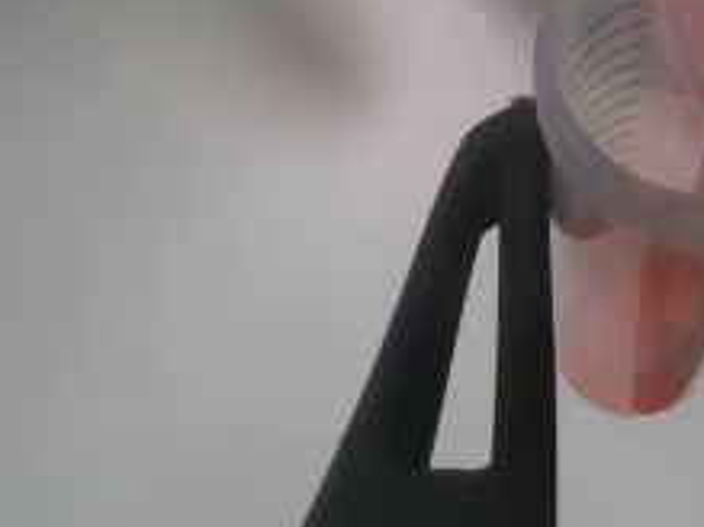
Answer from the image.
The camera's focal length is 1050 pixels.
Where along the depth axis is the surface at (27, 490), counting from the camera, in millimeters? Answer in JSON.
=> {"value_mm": 288}
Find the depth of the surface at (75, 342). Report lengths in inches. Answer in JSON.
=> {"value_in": 10.9}
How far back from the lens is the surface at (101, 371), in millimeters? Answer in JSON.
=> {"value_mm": 281}
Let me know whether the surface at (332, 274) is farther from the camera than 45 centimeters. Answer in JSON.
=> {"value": false}
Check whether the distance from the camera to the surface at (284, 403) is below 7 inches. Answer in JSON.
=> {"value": false}
